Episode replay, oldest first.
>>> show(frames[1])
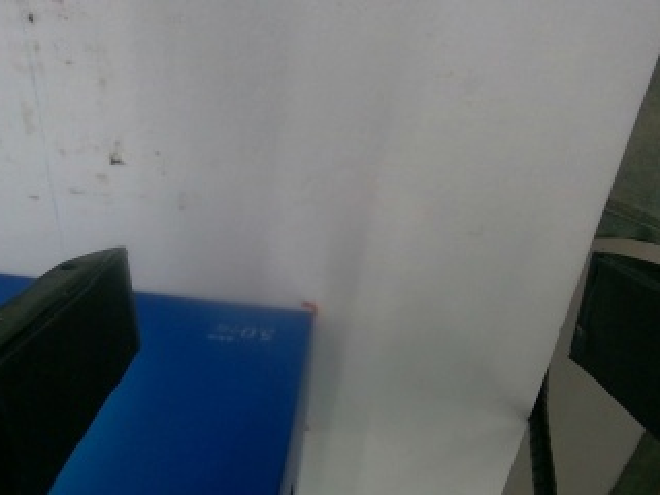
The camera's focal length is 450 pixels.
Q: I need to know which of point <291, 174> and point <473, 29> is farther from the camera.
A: point <291, 174>
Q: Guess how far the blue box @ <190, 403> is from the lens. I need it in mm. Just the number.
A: 190
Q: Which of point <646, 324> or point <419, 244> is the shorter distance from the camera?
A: point <646, 324>
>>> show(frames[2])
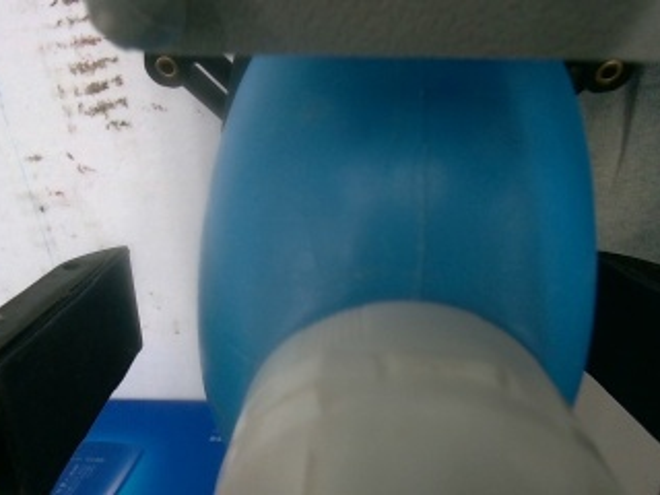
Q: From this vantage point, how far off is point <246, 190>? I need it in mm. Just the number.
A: 82
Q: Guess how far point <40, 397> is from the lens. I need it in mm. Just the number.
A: 64
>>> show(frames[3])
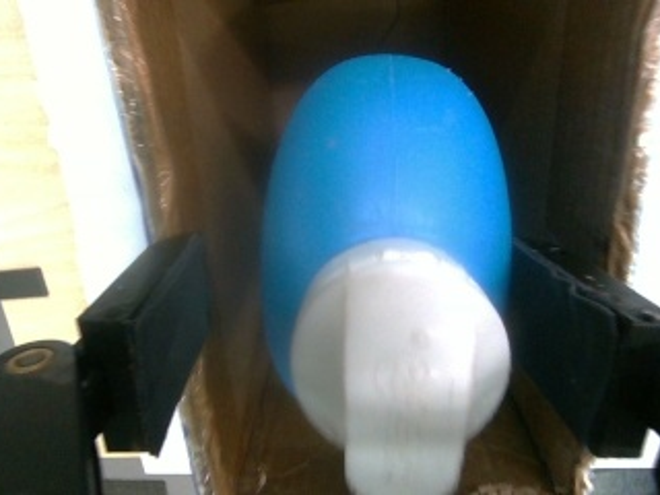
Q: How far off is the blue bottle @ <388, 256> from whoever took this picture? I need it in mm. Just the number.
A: 58
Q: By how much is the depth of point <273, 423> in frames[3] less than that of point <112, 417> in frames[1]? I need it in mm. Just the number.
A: 37
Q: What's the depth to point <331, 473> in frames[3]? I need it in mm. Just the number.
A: 125
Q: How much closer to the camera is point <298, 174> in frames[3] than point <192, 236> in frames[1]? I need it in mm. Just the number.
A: 176
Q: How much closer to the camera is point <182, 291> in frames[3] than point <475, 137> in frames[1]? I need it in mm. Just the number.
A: 144
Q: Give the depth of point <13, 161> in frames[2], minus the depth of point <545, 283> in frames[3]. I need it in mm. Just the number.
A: 181
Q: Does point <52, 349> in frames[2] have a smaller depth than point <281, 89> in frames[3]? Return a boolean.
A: True
